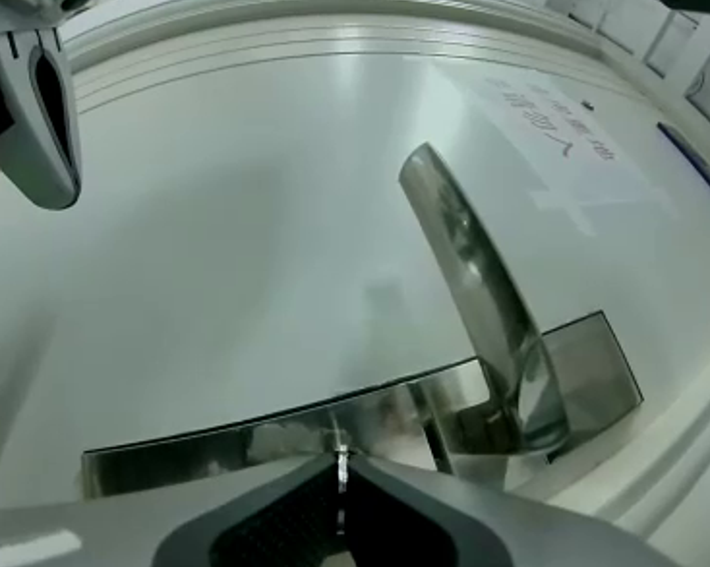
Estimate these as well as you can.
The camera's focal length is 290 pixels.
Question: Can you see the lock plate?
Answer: yes

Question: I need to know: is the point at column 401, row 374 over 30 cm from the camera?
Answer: no

